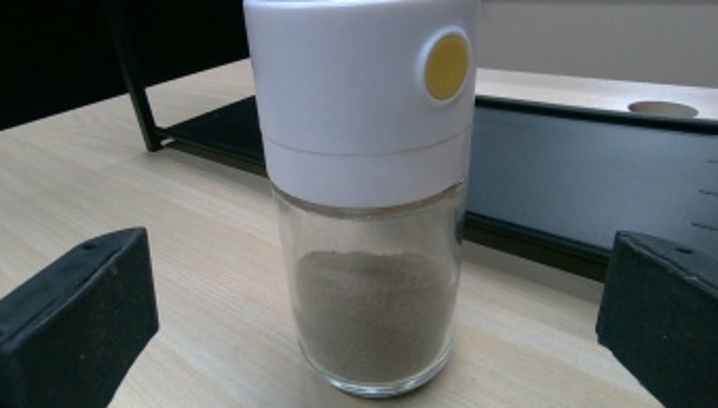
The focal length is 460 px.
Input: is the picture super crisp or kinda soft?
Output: kinda soft and a bit grainy
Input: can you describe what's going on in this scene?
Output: a glass jar with a white plastic top and a yellow button-like spot stands on a light wood-grain table, partly filled with greyish-brown powder. two dark gripper fingers reach in from the left and right edges. behind the jar there's a black frame or tray-like thing on the table.
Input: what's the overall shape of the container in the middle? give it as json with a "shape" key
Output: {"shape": "cylinder"}
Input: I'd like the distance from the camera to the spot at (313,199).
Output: 5 inches.
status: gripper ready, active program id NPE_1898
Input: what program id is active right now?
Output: NPE_1898
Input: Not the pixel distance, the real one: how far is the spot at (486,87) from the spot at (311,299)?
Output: 17 inches.
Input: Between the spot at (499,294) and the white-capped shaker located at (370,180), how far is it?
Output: 5 inches.
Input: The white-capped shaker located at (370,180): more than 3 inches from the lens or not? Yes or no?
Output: Yes.
